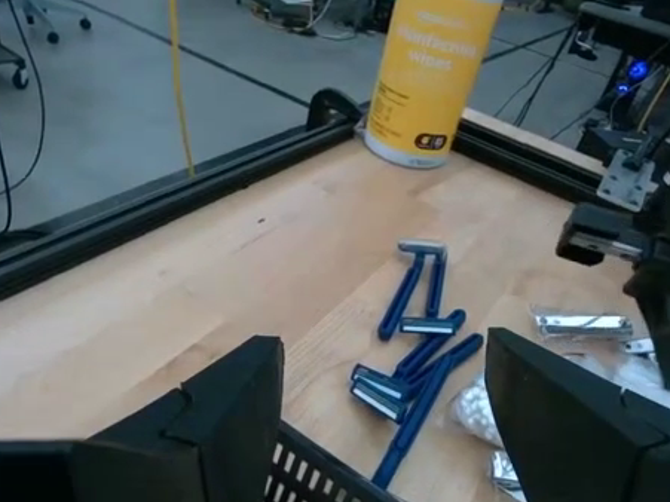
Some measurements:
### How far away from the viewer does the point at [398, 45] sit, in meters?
0.506 meters

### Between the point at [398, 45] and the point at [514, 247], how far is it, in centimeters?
24.1 centimeters

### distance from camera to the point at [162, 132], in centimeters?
236.2 centimeters

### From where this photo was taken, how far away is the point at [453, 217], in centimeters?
49.3 centimeters

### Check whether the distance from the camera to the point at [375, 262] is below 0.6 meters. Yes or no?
yes

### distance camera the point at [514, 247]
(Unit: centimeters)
46.9 centimeters

